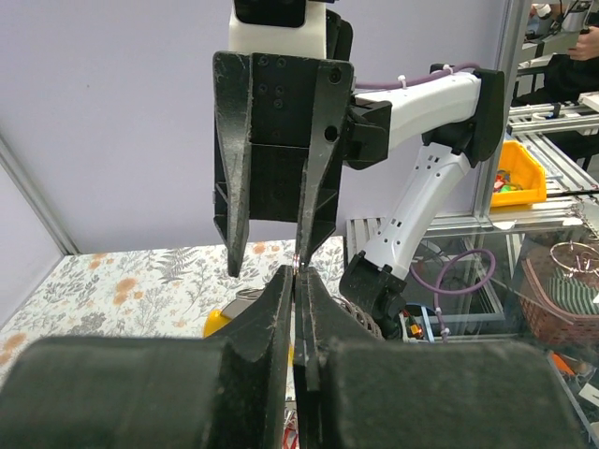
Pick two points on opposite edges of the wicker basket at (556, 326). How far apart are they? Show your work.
Real size ≈ 16.1 cm
Edges: (523, 267), (580, 344)
Size in pixels = √((580 - 523)² + (344 - 267)²) = 96 px
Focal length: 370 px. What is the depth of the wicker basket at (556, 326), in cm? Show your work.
Distance = focal length × real size / size in pixels = 370 × 16.1 / 96 = 62.1 cm
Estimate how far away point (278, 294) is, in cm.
10.8
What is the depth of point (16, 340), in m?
0.708
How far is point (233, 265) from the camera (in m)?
0.169
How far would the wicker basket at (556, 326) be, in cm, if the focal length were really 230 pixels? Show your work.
Distance = focal length × real size / size in pixels = 230 × 16.1 / 96 = 38.6 cm
